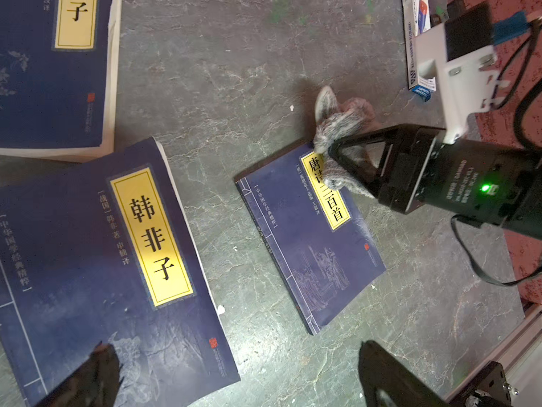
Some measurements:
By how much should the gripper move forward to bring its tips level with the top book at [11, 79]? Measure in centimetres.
about 14.7 cm
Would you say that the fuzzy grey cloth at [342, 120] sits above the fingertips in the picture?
yes
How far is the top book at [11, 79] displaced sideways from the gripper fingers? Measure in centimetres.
left 17.3 cm
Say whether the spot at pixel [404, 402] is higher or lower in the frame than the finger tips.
lower
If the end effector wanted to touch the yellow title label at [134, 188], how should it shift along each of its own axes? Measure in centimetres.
left 7.3 cm, up 2.7 cm and forward 9.8 cm
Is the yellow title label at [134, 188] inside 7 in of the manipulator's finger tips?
yes
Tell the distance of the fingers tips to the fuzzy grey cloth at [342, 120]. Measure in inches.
about 10.6 in
